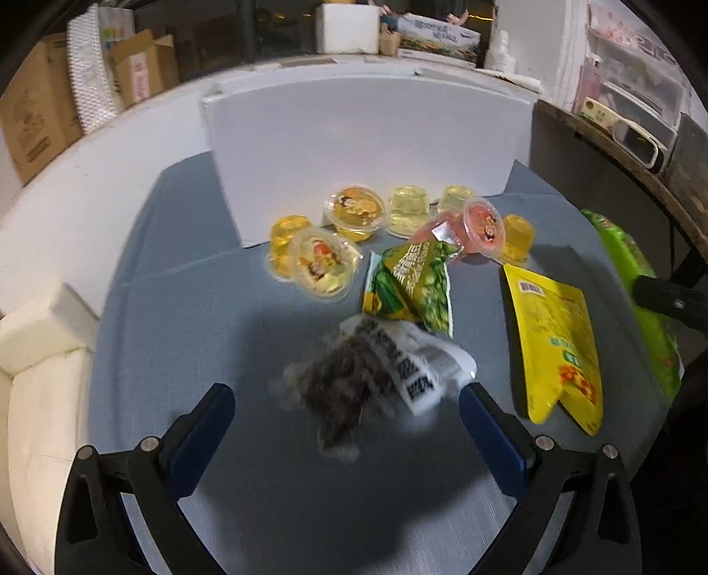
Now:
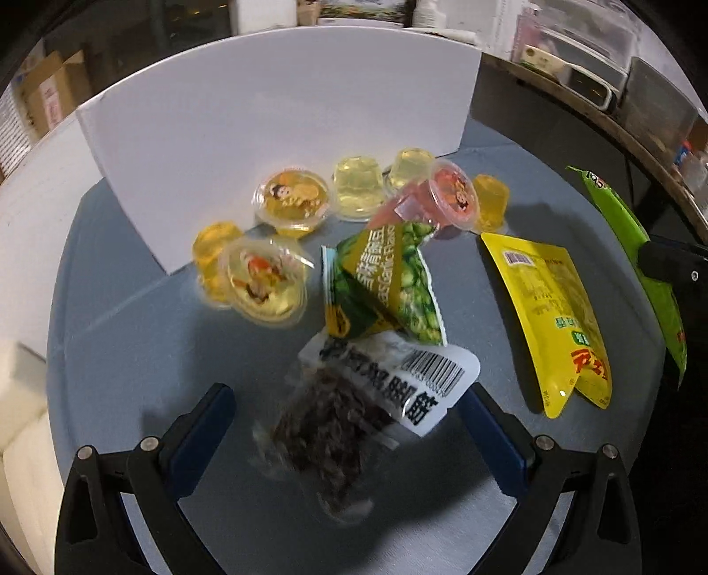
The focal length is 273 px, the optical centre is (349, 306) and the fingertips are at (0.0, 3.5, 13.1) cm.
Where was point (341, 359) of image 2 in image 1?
[370, 334]
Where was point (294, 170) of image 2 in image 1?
[360, 187]
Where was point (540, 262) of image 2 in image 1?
[550, 295]
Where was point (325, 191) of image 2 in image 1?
[381, 208]
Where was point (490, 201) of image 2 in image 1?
[517, 238]
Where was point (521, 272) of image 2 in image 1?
[530, 298]
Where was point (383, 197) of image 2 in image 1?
[427, 221]
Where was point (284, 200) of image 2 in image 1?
[349, 209]
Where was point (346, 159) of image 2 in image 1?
[402, 186]
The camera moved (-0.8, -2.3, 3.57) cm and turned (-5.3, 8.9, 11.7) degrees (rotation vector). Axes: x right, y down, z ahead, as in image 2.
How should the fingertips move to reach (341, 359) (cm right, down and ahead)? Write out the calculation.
In image 1: (370, 334)
Lens distortion: small
Without the rotation = (370, 334) rotated by (5.3, -8.9, -11.7) degrees = (330, 308)
Shift in y = 308 - 359 = -51 px
Pixels from centre = 308 - 306 = 2 px
Depth = (focal length * move down - pixels from centre * move ahead) / shift = (273 * (-2.3) - 2 * 3.57) / (-51) = (-627.9 - 7.14) / (-51) = -635.04 / (-51) = 12.5 cm
Right of the camera = (x - centre x) * depth / focal length = (341 - 349) * 12.5 / 273 = -0.4 cm
Down from the camera = (y - centre y) * depth / focal length = (359 - 306) * 12.5 / 273 = 2.4 cm
Offset = (right, down, depth) - fingertips = (-0.4, 2.4, 12.5) - (0.0, 3.5, 13.1) = (-0.4, -1.1, -0.6) cm
Between the fingers? maybe
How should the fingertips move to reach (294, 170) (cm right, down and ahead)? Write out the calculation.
In image 1: (360, 187)
Lens distortion: too large to triangulate
Estimated depth: about 14.4 cm
Right of the camera: about -3.3 cm
Down from the camera: about -8.1 cm
Offset = (right, down, depth) - fingertips = (-3.3, -8.1, 14.4) - (0.0, 3.5, 13.1) = (-3.3, -11.6, 1.3) cm
Between the fingers? no
